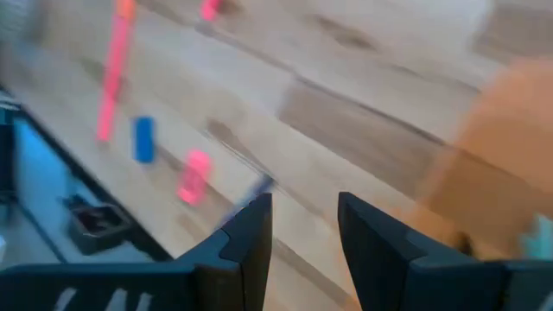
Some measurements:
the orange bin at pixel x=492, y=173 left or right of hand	right
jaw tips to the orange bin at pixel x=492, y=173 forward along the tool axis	63 mm
